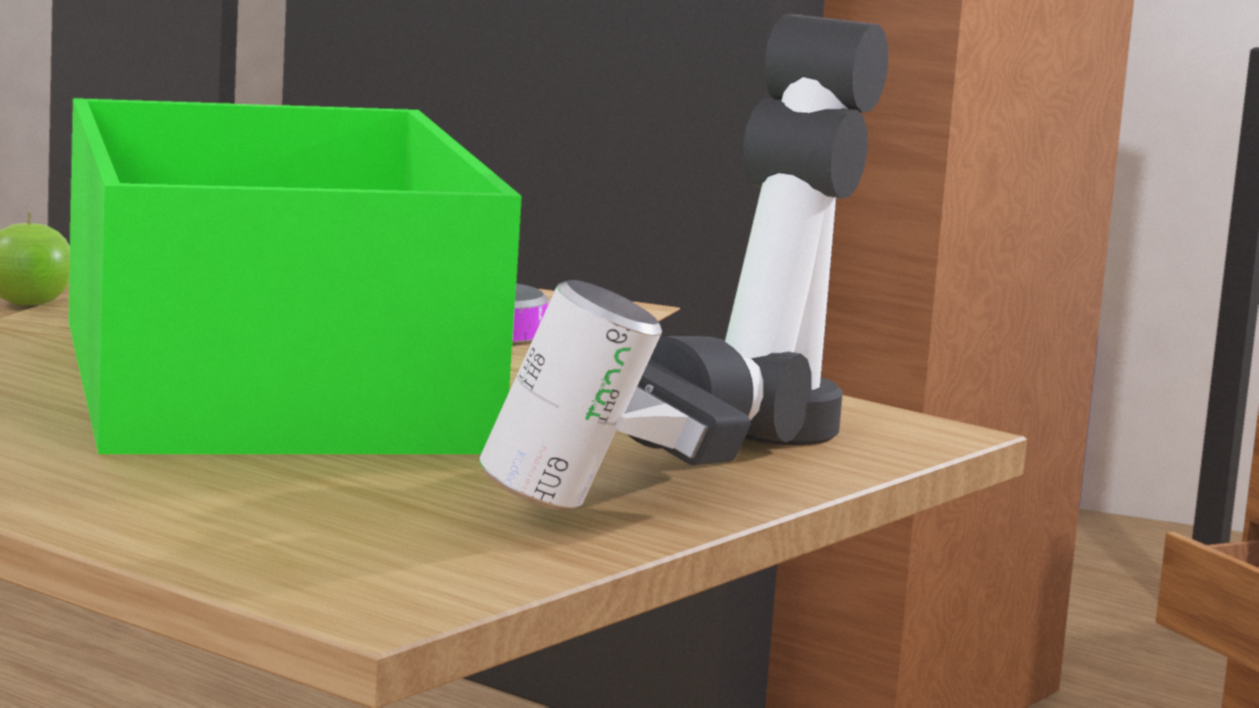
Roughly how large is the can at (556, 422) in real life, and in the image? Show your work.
Real size ≈ 13.0 cm
Edge pixels: (522, 497), (616, 294)
Size in the image = √((616 − 522)² + (497 − 294)²) = 224 px
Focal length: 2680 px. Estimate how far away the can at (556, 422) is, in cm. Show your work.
Depth = focal length × real size / size in the image = 2680 × 13.0 / 224 = 155.5 cm
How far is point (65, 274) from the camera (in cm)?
206.0
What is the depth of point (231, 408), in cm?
168.5
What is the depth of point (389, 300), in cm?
169.4
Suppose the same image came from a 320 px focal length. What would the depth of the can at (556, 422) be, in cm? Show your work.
Depth = focal length × real size / size in the image = 320 × 13.0 / 224 = 18.6 cm
